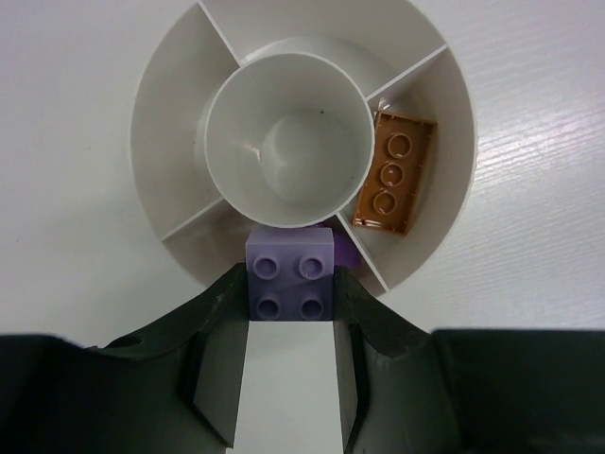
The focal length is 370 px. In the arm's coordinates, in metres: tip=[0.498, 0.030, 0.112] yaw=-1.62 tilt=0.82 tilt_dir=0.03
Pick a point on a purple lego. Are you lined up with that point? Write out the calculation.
Purple lego: pixel (288, 260)
Spot straight below the gripper: (290, 272)
Error right in the image ~ 0.002 m
Error up in the image ~ 0.007 m
Image right, in the arm's axes = (cos(yaw), sin(yaw)) = (cos(-1.62), sin(-1.62)) = (-0.049, -0.999)
Image up, in the arm's axes = (-sin(yaw), cos(yaw)) = (0.999, -0.049)
Move = error right * image right + error up * image up = 0.002 * (-0.049, -0.999) + 0.007 * (0.999, -0.049) = (0.007, -0.002) m
Target = tip + move = (0.498, 0.030) + (0.007, -0.002) = (0.505, 0.028) m
Distance to move = sqrt(0.007**2 + (-0.002)**2) = 0.007 m
Lined up (within 0.02 m)? 0.007 < 0.02, so yes
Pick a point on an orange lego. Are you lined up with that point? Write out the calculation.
Orange lego: pixel (389, 191)
Spot straight below the gripper: (290, 272)
Error right in the image ~ 0.047 m
Error up in the image ~ 0.034 m
Image right, in the arm's axes = (cos(yaw), sin(yaw)) = (cos(-1.62), sin(-1.62)) = (-0.049, -0.999)
Image up, in the arm's axes = (-sin(yaw), cos(yaw)) = (0.999, -0.049)
Move = error right * image right + error up * image up = 0.047 * (-0.049, -0.999) + 0.034 * (0.999, -0.049) = (0.032, -0.049) m
Target = tip + move = (0.498, 0.030) + (0.032, -0.049) = (0.530, -0.019) m
Distance to move = sqrt(0.032**2 + (-0.049)**2) = 0.059 m
Lined up (within 0.02 m)? 0.059 >= 0.02, so no
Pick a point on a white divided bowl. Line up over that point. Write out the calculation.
White divided bowl: pixel (232, 134)
Spot straight below the gripper: (290, 272)
Error right in the image ~ -0.026 m
Error up in the image ~ 0.058 m
Image right, in the arm's axes = (cos(yaw), sin(yaw)) = (cos(-1.62), sin(-1.62)) = (-0.049, -0.999)
Image up, in the arm's axes = (-sin(yaw), cos(yaw)) = (0.999, -0.049)
Move = error right * image right + error up * image up = -0.026 * (-0.049, -0.999) + 0.058 * (0.999, -0.049) = (0.059, 0.023) m
Target = tip + move = (0.498, 0.030) + (0.059, 0.023) = (0.557, 0.053) m
Distance to move = sqrt(0.059**2 + 0.023**2) = 0.063 m
Already lined up (within 0.02 m)? 0.063 >= 0.02, so no
